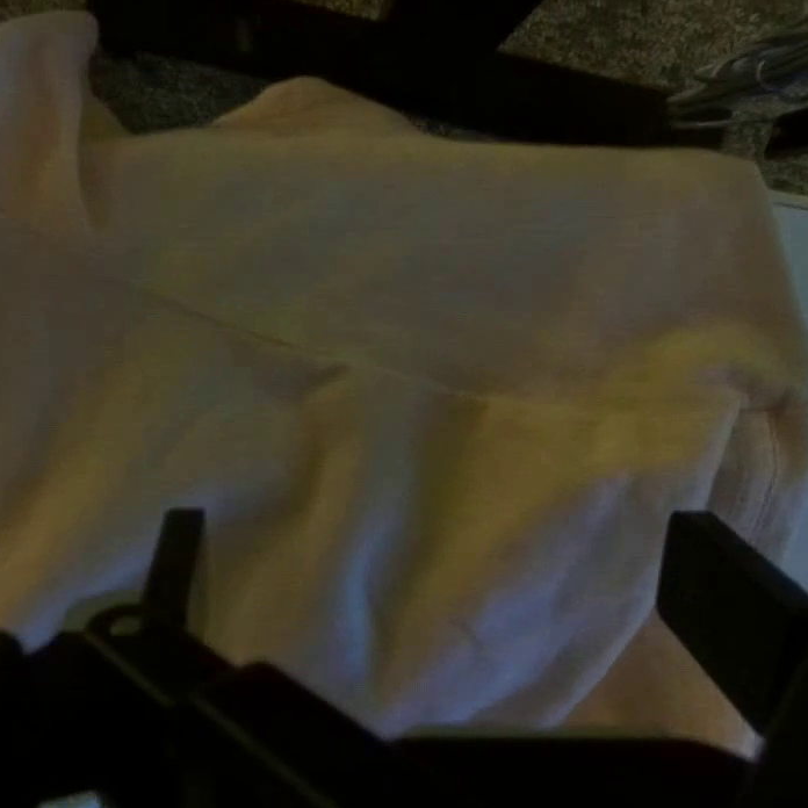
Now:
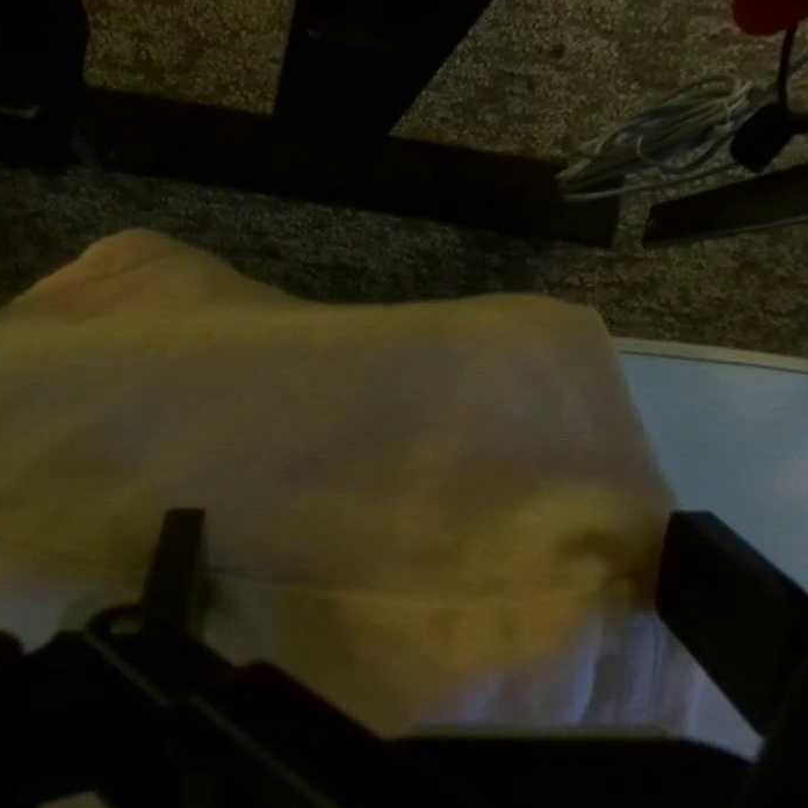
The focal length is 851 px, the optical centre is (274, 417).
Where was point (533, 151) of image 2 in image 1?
[638, 79]
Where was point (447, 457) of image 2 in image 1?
[610, 283]
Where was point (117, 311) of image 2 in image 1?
[323, 133]
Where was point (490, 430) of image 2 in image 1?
[652, 260]
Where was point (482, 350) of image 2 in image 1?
[653, 188]
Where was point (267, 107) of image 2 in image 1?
[372, 13]
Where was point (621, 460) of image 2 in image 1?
[768, 297]
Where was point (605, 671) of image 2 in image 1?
[729, 481]
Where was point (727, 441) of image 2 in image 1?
out of view
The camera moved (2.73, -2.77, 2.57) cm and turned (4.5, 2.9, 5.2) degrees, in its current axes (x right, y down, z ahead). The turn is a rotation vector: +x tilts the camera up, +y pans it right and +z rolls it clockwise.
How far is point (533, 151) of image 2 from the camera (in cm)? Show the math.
In image 1: (638, 79)
Lens distortion: small
Without the rotation = (638, 79) rotated by (-4.5, -2.9, -5.2) degrees = (551, 132)
Shift in y = 132 - 151 = -19 px
Pixels from centre = 132 - 417 = -285 px
Depth = (focal length * move down - pixels from centre * move ahead) / shift = (851 * (-2.77) - (-285) * 2.57) / (-19) = (-2357.27 - (-732.45)) / (-19) = -1624.82 / (-19) = 85.5 cm
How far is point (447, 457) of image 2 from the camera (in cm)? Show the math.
In image 1: (610, 283)
Lens distortion: small
Without the rotation = (610, 283) rotated by (-4.5, -2.9, -5.2) degrees = (548, 325)
Shift in y = 325 - 457 = -132 px
Pixels from centre = 325 - 417 = -92 px
Depth = (focal length * move down - pixels from centre * move ahead) / shift = (851 * (-2.77) - (-92) * 2.57) / (-132) = (-2357.27 - (-236.44)) / (-132) = -2120.83 / (-132) = 16.1 cm
